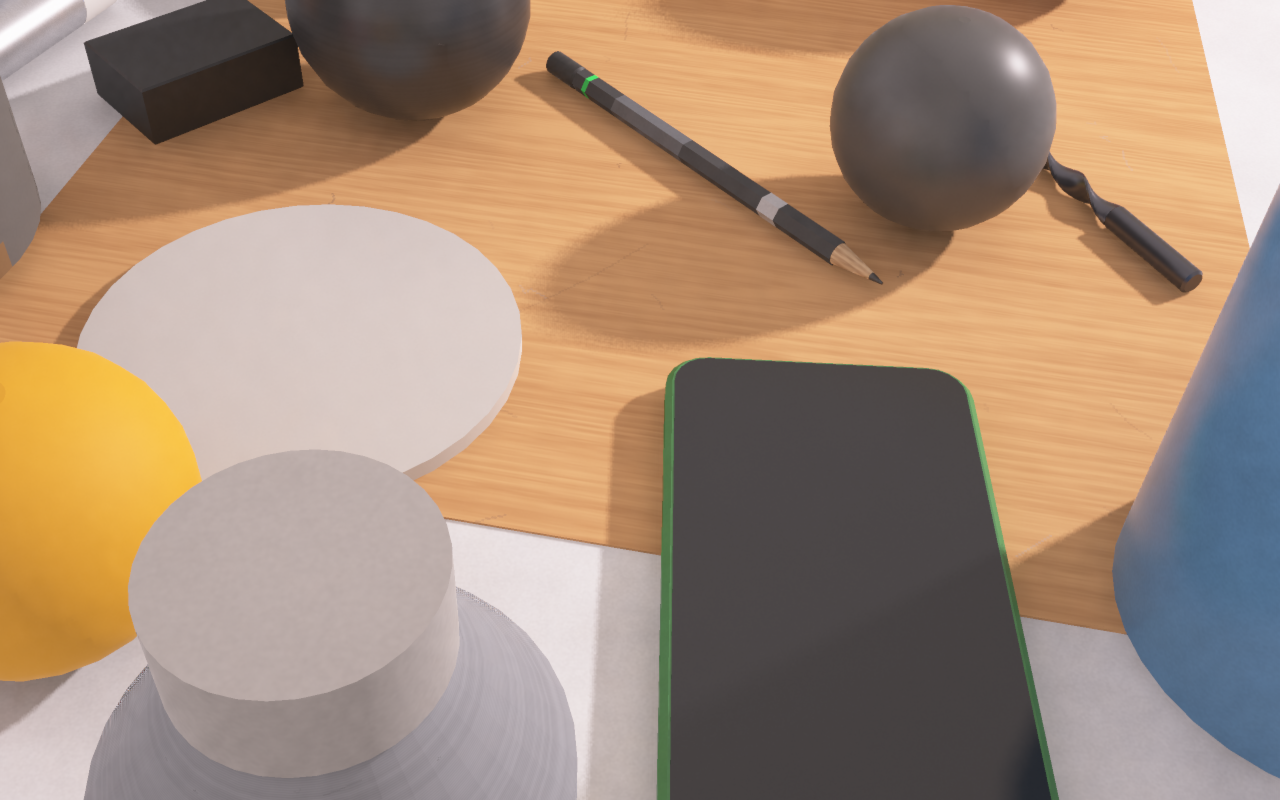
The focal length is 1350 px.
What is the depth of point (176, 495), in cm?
23.7
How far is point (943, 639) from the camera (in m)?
0.255
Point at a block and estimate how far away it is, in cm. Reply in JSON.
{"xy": [194, 66], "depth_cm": 36.9}
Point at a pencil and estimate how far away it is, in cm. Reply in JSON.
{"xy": [709, 166], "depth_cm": 36.7}
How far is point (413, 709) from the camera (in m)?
0.128
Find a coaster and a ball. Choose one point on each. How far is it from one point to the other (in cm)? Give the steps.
Coaster: pixel (317, 336), depth: about 31.4 cm
Ball: pixel (943, 118), depth: about 31.9 cm
Gap in the image plane: about 15.6 cm
Depth gap = 31.9 - 31.4 = 0.5 cm
Total distance = sqrt(gap in the image plane^2 + depth gap^2) = sqrt(15.6^2 + 0.5^2) = 15.6 cm
